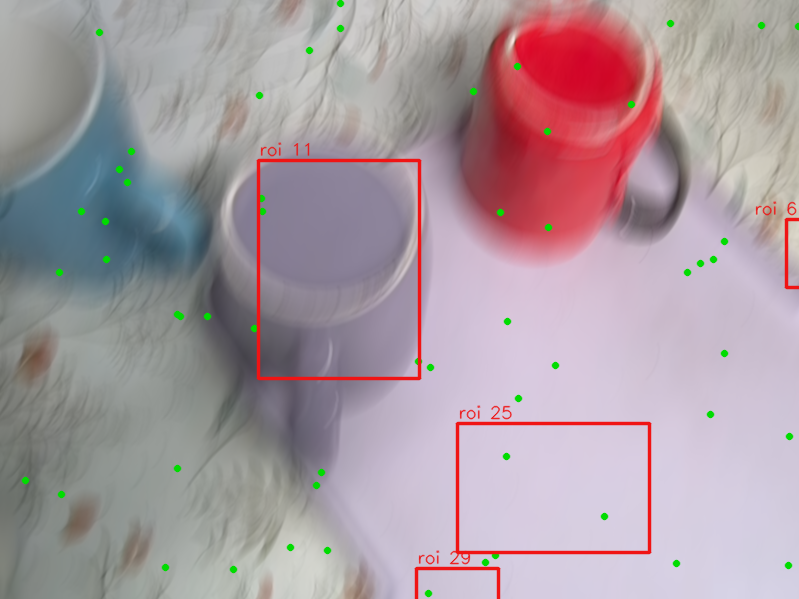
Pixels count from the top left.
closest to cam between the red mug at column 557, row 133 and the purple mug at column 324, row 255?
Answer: the purple mug
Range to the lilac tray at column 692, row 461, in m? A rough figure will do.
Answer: 0.30 m
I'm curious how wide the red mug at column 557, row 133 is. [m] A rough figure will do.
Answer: 0.09 m
